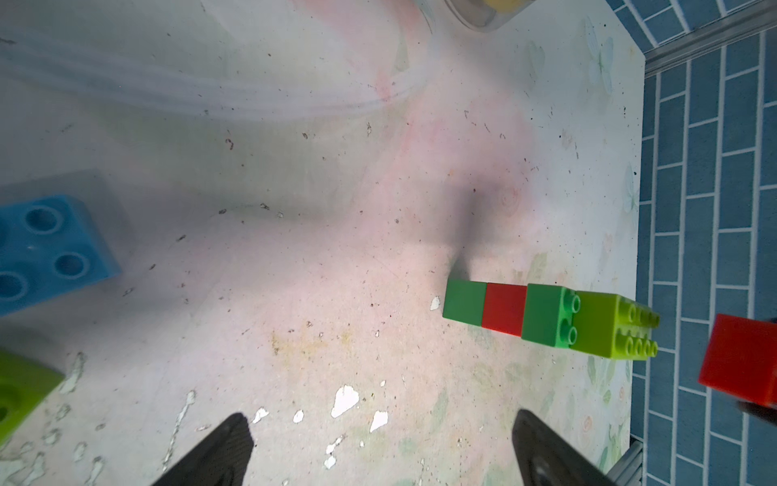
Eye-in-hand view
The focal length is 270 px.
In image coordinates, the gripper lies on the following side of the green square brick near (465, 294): left.
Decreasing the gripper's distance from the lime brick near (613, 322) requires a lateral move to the right.
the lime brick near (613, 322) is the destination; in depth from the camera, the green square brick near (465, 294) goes closer
